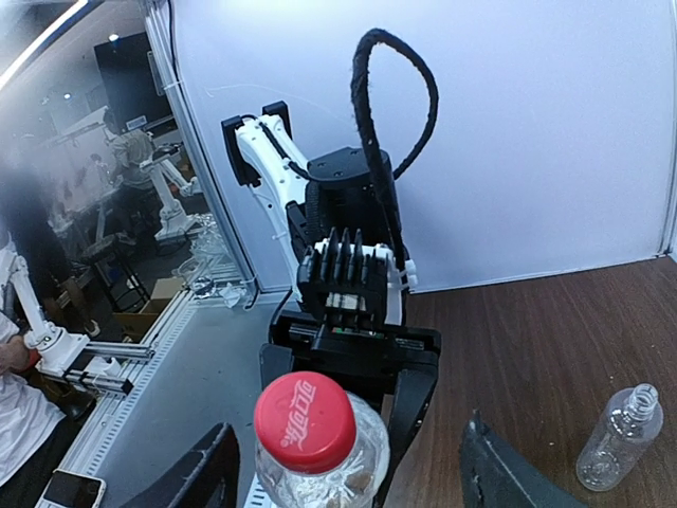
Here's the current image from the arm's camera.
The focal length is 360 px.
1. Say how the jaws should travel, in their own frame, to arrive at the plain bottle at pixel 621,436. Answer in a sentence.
Move 26.7 cm to the right, 17.4 cm down and 8.9 cm forward.
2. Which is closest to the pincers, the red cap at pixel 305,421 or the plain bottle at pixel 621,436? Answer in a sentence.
The jaws are nearer to one of the red cap at pixel 305,421 and the plain bottle at pixel 621,436, namely the red cap.
